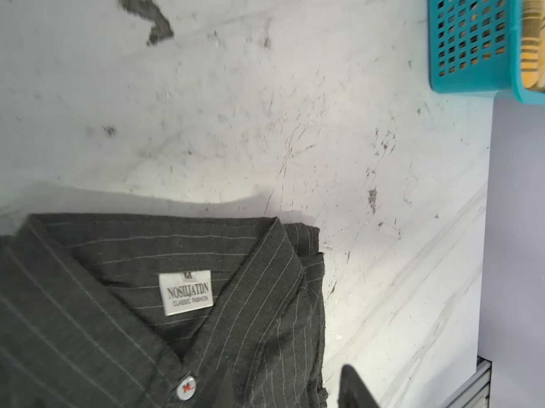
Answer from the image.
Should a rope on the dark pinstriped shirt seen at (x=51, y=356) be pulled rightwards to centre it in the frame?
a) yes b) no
a
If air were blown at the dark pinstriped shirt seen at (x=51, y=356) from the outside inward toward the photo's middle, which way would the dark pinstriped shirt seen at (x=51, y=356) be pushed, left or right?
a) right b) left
a
